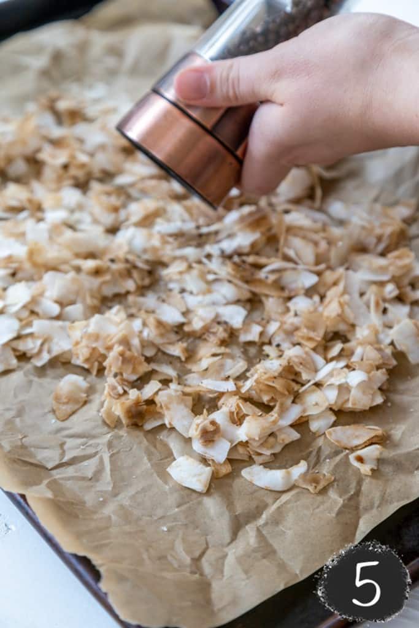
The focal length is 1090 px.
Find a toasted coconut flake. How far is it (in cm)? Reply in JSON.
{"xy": [273, 476], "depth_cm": 53.7}
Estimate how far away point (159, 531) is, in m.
0.519
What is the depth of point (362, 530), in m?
0.518
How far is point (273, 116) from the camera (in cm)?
59.6
